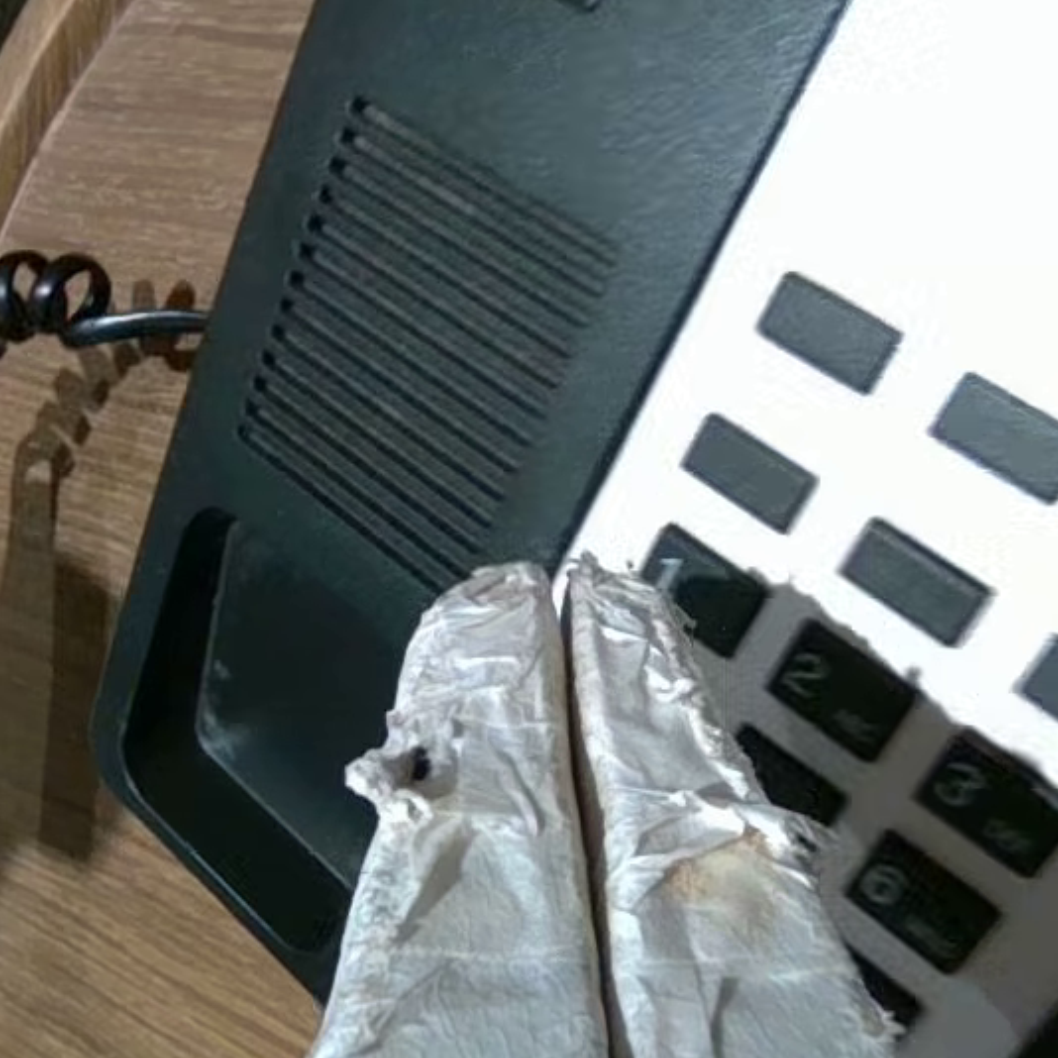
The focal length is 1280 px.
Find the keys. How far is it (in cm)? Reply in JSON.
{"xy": [916, 579], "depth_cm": 13.3}
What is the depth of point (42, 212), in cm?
25.2
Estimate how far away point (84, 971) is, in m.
0.277
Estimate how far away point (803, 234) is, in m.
0.133
